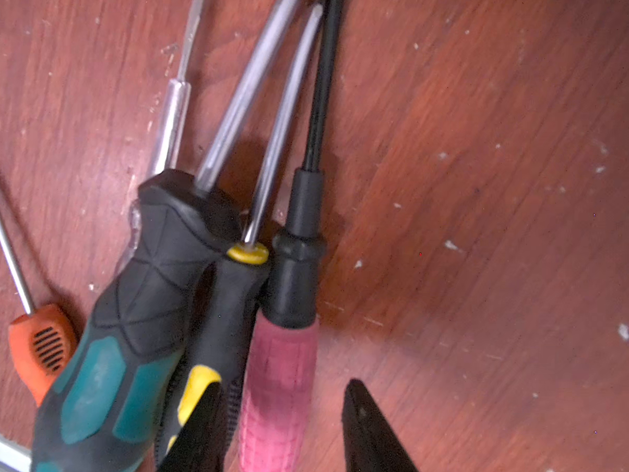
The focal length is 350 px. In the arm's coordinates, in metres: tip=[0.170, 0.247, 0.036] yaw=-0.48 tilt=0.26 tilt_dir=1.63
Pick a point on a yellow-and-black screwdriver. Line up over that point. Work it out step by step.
Yellow-and-black screwdriver: at (224, 323)
Going straight down, the gripper lands at: (285, 382)
Gap right in the image ≈ -0.019 m
Gap up in the image ≈ 0.014 m
Image right, in the arm's axes = (cos(yaw), sin(yaw)) = (cos(-0.48), sin(-0.48)) = (0.887, -0.462)
Image up, in the arm's axes = (-sin(yaw), cos(yaw)) = (0.462, 0.887)
Move = gap right · image right + gap up · image up = -0.019 · (0.887, -0.462) + 0.014 · (0.462, 0.887) = (-0.010, 0.021) m
New position = tip + move = (0.170, 0.247) + (-0.010, 0.021) = (0.160, 0.268) m
Distance to move = √((-0.010)² + 0.021²) = 0.023 m
Lined up before moving (within 0.02 m)? 0.023 ≥ 0.02, so no
